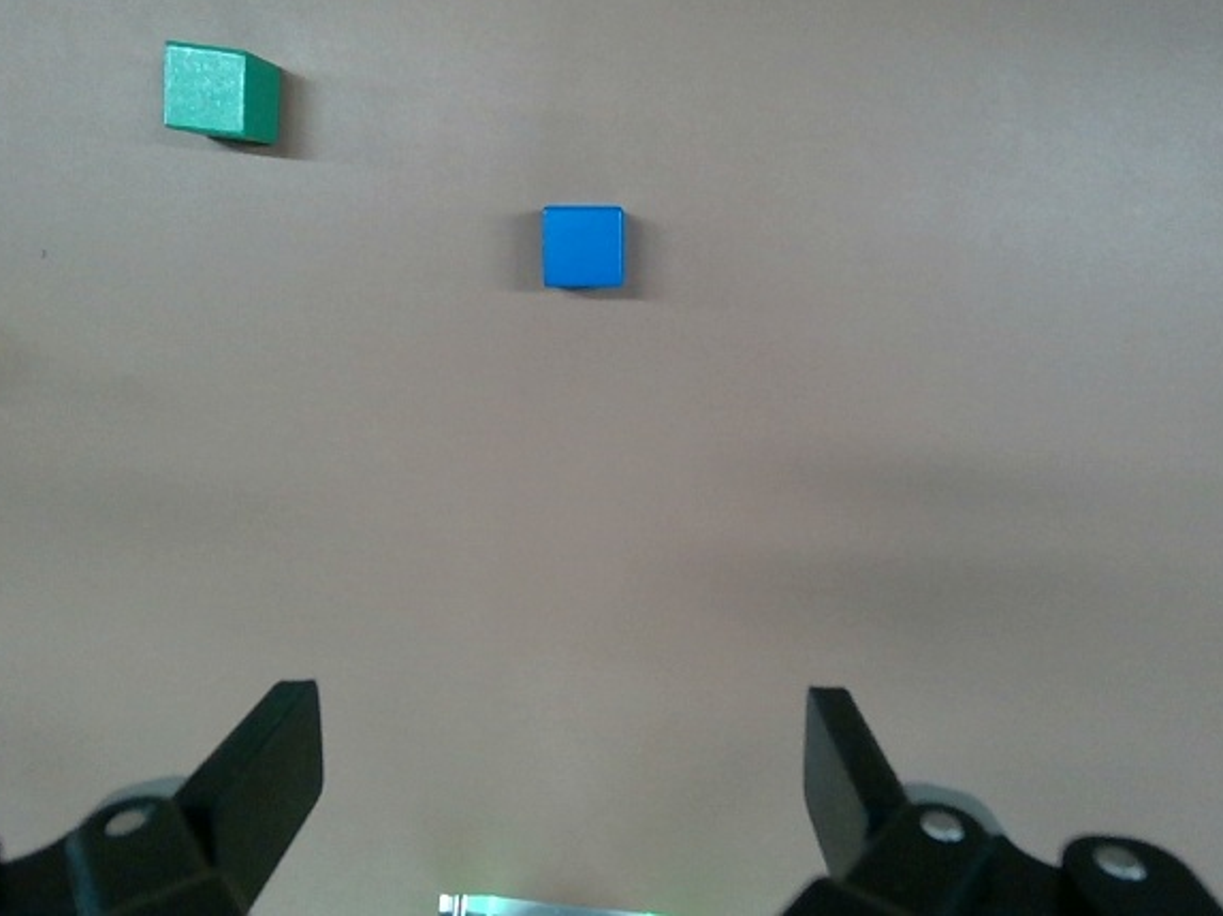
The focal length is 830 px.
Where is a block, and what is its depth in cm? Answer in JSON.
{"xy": [220, 88], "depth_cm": 48.7}
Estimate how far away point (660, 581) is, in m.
0.612
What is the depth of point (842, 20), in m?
0.532
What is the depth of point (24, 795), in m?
0.645
